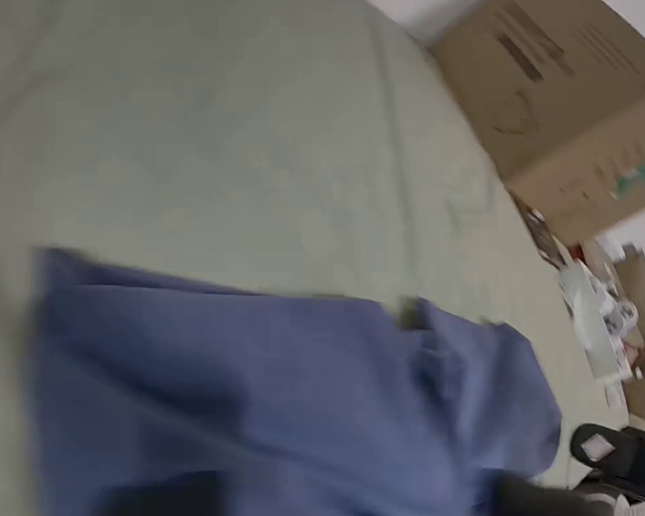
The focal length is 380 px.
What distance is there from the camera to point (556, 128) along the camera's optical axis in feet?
2.33

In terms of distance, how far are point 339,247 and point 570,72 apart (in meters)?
0.81

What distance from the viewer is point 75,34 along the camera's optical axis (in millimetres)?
231

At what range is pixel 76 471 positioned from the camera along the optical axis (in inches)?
4.50

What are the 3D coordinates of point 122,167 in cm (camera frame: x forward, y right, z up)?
(20.7, -12.0, 5.8)

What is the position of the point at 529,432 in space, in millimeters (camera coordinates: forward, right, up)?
(282, 187, -154)

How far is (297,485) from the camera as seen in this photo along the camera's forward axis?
0.16m

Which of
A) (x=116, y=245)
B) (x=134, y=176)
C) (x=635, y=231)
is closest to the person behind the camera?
(x=116, y=245)

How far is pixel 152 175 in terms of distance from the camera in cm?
21.9

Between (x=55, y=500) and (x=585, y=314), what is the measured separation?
90.6 cm

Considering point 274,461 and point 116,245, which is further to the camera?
point 116,245

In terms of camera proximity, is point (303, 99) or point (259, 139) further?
point (303, 99)

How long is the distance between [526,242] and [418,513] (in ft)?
2.10

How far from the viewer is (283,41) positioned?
0.43 metres

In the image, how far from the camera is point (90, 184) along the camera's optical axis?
0.19m

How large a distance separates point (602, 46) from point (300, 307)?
3.095 ft

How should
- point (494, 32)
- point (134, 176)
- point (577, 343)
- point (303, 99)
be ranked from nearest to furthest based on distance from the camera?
point (134, 176) < point (303, 99) < point (577, 343) < point (494, 32)

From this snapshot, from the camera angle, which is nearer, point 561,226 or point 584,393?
point 584,393

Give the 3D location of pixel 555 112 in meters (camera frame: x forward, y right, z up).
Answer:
(0.720, 0.513, 0.350)

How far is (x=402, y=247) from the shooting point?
354mm

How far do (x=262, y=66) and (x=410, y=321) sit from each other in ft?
0.96

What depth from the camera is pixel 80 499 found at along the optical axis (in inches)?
4.27

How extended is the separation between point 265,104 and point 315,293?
0.19 meters
